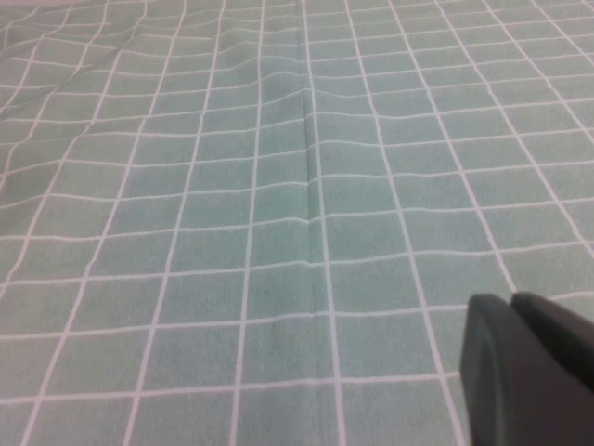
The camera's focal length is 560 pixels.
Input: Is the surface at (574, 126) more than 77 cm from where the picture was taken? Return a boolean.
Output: False
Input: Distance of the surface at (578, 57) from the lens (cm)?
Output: 46.9 cm.
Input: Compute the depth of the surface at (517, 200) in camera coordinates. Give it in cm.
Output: 33.7 cm.
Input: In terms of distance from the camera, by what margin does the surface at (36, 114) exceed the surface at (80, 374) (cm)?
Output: 20.5 cm.
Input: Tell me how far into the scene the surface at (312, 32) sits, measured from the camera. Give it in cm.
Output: 55.7 cm.
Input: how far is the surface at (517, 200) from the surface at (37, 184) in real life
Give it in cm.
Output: 32.5 cm.
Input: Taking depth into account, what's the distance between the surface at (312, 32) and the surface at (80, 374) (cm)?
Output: 40.6 cm.
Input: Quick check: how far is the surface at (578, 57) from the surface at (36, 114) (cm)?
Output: 45.9 cm.
